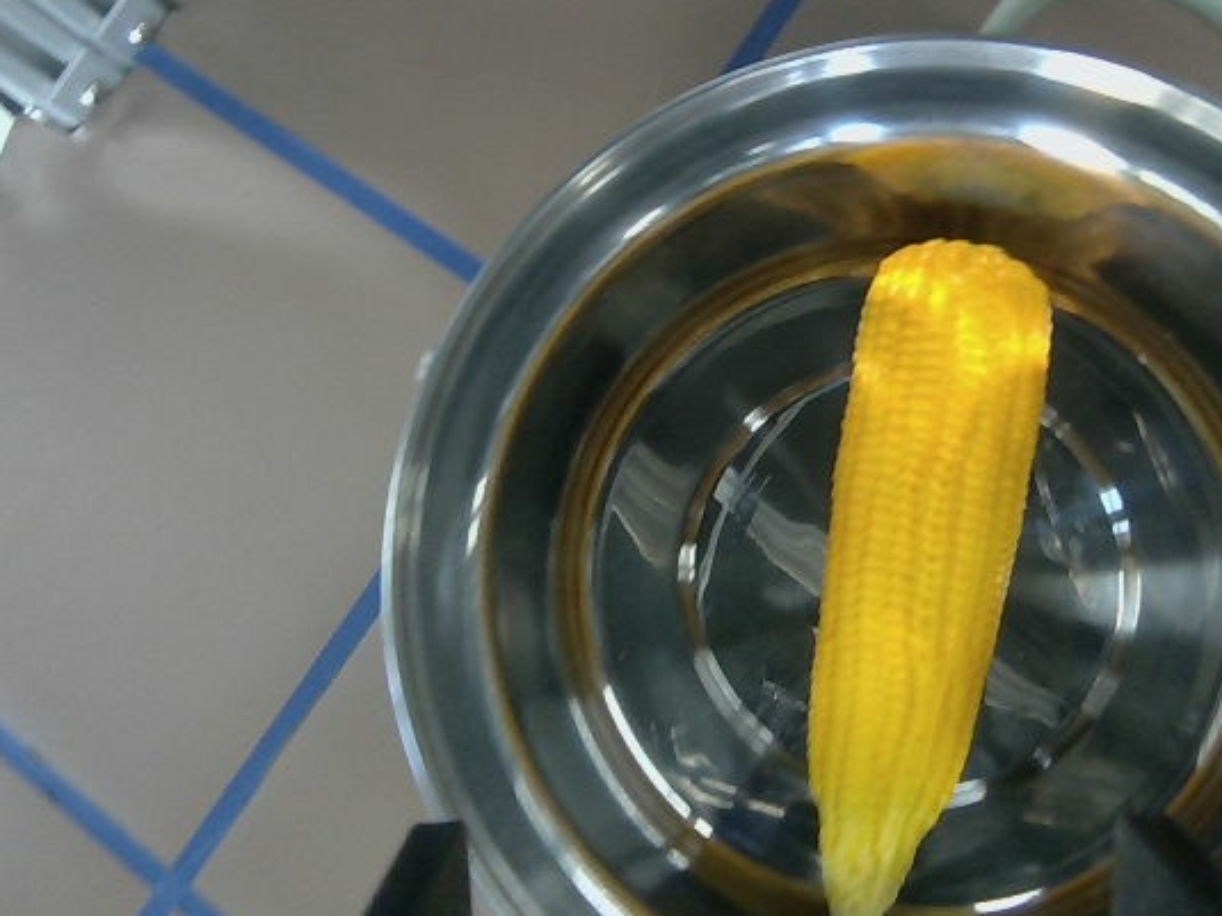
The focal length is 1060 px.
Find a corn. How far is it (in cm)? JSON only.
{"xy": [939, 430], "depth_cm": 26.0}
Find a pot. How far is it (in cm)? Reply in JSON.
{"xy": [606, 533], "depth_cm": 30.0}
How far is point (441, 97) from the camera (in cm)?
39.4
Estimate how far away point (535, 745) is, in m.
0.254
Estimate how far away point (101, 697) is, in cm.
37.9
